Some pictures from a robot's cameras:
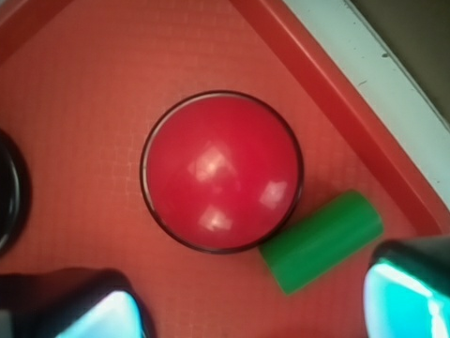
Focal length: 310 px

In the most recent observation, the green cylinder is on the right.
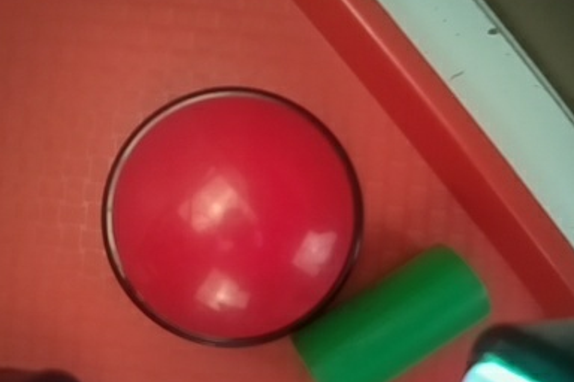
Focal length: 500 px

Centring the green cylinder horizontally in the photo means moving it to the left.
